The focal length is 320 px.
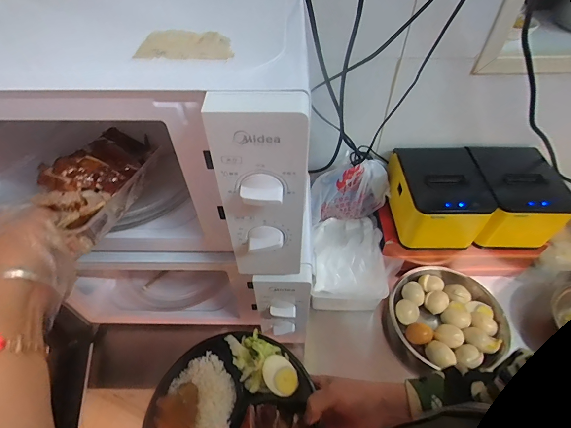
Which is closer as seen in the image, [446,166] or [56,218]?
[56,218]

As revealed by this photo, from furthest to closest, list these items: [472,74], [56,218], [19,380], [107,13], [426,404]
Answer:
[472,74], [107,13], [426,404], [56,218], [19,380]

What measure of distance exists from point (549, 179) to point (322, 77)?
1.477ft

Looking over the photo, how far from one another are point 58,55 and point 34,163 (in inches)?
6.96

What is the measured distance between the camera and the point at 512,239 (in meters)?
0.585

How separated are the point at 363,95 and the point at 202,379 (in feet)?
1.768

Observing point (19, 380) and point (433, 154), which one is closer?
point (19, 380)

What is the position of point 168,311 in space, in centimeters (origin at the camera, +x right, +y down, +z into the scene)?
(-22.5, 18.9, 62.5)

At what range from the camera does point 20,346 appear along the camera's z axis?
23.1 cm

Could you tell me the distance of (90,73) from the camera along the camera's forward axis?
1.724ft

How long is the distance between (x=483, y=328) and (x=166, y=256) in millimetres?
591

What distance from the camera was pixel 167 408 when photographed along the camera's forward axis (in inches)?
15.45

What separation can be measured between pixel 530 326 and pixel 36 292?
826 mm

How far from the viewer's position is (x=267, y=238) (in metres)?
0.340

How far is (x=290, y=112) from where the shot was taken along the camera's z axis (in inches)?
8.83

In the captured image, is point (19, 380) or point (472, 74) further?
point (472, 74)

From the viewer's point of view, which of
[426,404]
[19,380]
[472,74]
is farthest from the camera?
[472,74]

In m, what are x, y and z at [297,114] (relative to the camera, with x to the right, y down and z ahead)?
(0.008, -0.070, 0.225)

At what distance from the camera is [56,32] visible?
0.483m

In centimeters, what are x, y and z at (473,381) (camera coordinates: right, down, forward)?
(22.7, 20.3, 39.4)

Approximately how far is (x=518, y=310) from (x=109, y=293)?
83.1 centimetres

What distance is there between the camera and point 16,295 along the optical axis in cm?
24.2

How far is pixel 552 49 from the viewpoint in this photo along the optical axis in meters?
0.563
